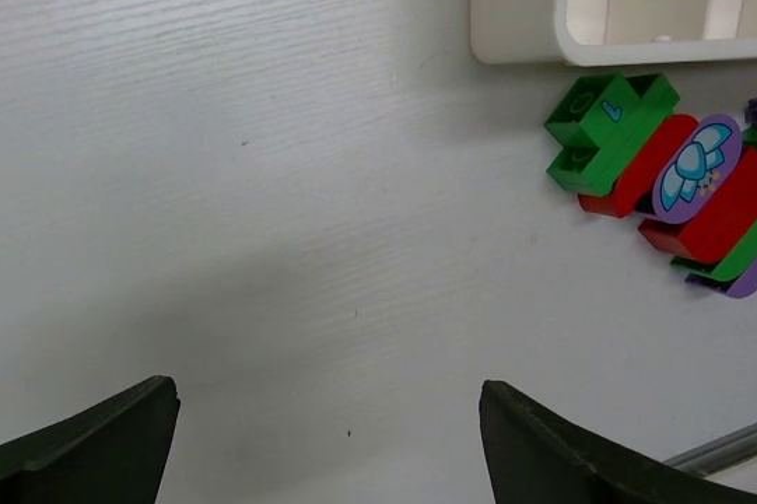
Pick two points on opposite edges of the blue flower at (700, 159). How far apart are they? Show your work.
Actual size ≈ 5.4 cm
Endpoints: (663, 208), (727, 126)
Size in the image = √((727 - 663)² + (208 - 126)²) = 104 px
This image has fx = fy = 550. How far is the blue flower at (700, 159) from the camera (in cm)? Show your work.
Depth = focal length · actual size / size in the image = 550 · 5.4 / 104 = 28.6 cm
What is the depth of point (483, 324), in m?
0.331
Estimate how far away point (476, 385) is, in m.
0.345
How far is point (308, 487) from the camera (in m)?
0.339
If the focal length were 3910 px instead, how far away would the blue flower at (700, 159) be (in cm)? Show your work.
Depth = focal length · actual size / size in the image = 3910 · 5.4 / 104 = 203.0 cm
